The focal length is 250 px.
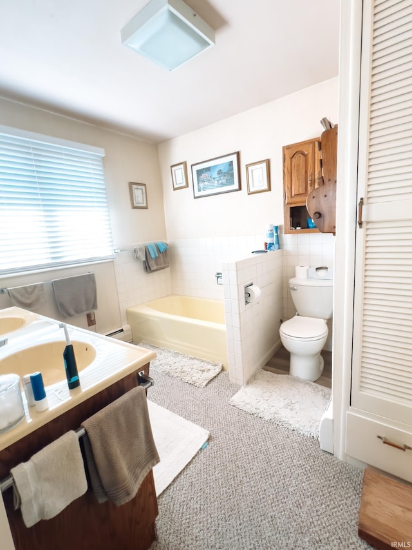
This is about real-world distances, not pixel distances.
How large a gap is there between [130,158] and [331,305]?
2.74m

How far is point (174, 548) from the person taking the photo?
3.41ft

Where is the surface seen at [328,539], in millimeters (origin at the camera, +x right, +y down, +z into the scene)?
(509, 1095, 1028)

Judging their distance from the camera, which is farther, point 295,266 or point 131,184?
point 131,184

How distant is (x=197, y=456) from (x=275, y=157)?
2.57 meters

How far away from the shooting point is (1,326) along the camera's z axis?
1.53 meters

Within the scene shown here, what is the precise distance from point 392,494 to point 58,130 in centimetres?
345

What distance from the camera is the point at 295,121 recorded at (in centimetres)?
232

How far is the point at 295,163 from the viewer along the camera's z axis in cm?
226

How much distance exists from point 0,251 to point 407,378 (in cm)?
282

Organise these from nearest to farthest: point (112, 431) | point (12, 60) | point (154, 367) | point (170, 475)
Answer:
point (112, 431) → point (170, 475) → point (12, 60) → point (154, 367)

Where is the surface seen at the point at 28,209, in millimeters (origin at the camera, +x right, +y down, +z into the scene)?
(-1572, -574, 2189)

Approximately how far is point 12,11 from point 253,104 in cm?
192

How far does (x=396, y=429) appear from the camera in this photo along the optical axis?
3.68 ft

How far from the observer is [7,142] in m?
2.05

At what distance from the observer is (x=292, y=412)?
1.71m

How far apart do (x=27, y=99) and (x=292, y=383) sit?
10.6 feet

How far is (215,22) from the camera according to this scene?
4.84 feet

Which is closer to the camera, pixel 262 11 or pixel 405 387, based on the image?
pixel 405 387

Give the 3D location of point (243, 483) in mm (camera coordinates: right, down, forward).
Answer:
(191, 1075, 1277)

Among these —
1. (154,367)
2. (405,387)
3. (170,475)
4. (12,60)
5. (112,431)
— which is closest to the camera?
(112,431)

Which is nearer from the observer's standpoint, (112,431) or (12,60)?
(112,431)

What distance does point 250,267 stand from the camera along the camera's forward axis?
2.04 m
